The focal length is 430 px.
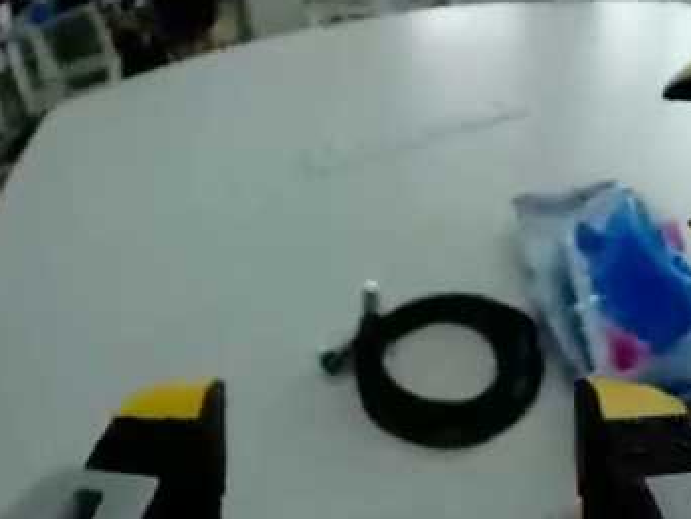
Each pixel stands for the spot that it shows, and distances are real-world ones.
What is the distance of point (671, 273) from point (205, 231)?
0.358 meters

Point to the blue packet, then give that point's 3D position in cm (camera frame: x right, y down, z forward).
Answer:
[629, 289], at (16.7, 2.3, 21.5)

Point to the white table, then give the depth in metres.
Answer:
(196, 194), 0.416 metres

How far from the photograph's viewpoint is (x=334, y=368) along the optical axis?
248 mm

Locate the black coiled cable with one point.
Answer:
[451, 366]

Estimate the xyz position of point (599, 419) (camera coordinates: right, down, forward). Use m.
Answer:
(0.056, 0.039, 0.081)

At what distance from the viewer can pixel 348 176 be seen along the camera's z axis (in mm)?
406

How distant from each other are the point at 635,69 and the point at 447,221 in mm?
562

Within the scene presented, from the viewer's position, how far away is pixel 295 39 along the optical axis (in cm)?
82.7

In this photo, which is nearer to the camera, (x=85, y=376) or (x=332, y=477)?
(x=332, y=477)

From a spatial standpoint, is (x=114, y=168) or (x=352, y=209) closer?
(x=352, y=209)

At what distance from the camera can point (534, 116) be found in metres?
0.464

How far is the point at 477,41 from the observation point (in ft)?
2.324

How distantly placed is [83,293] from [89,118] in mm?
493

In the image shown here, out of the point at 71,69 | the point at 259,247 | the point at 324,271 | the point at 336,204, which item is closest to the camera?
the point at 324,271

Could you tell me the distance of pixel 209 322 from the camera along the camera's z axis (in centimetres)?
29.4

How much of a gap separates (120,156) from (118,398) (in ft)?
1.233

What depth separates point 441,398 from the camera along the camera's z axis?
0.761 feet

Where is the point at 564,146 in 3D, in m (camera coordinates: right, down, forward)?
(0.235, -0.118, 0.407)

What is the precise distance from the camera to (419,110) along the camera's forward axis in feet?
1.644
